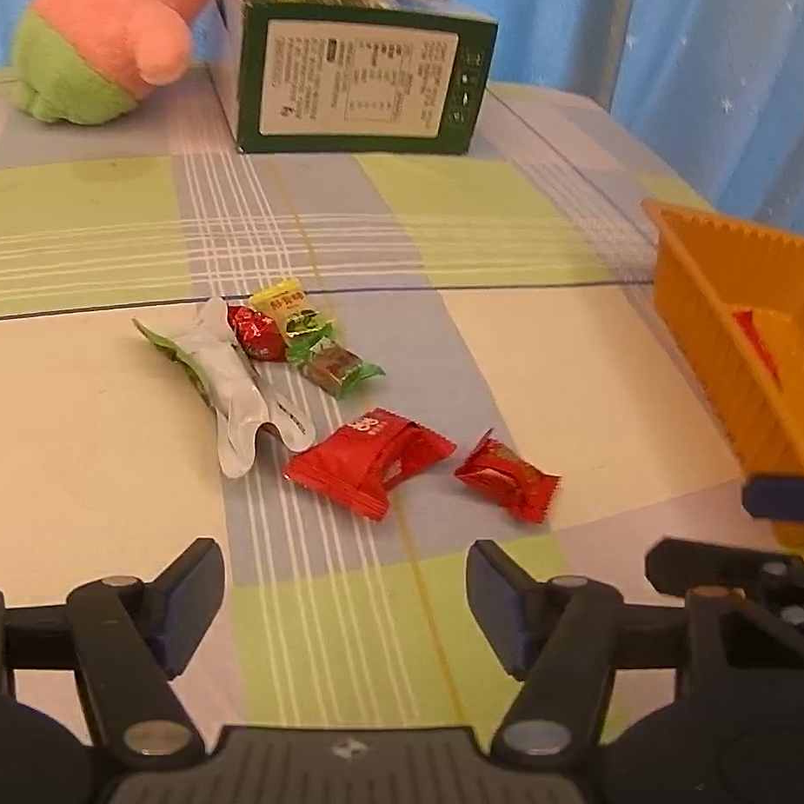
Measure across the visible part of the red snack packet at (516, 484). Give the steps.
Real size ≈ 4.5 cm
Endpoints: (470, 452), (549, 506)
Apparent size = √((549 - 470)² + (506 - 452)²) = 96 px
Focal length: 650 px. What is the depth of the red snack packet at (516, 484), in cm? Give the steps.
Depth = focal length · real size / apparent size = 650 · 4.5 / 96 = 30.5 cm
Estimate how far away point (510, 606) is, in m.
0.11
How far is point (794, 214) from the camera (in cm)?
92.1
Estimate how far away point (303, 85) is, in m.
0.45
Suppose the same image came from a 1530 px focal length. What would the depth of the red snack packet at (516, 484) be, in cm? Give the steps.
Depth = focal length · real size / apparent size = 1530 · 4.5 / 96 = 71.7 cm
